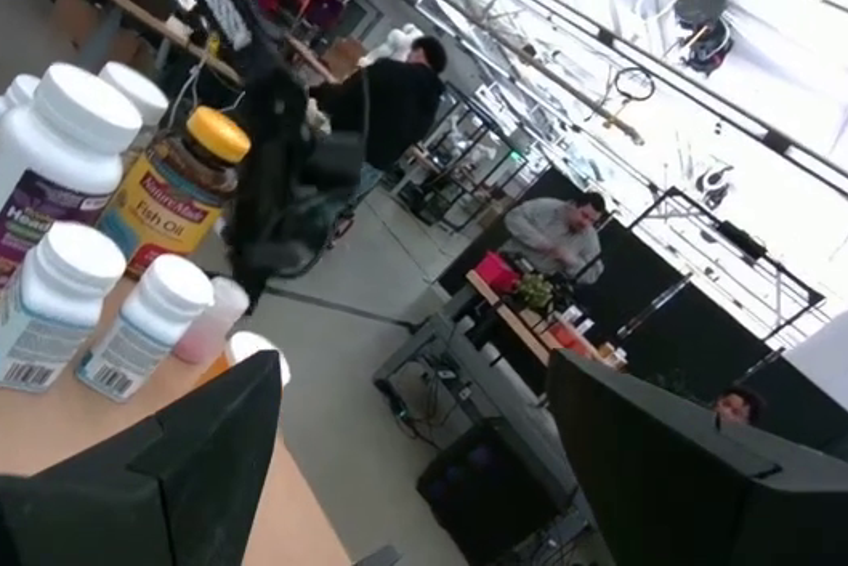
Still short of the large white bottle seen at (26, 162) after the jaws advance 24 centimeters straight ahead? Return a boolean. False
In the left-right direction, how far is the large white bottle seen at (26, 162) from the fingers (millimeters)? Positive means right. -184
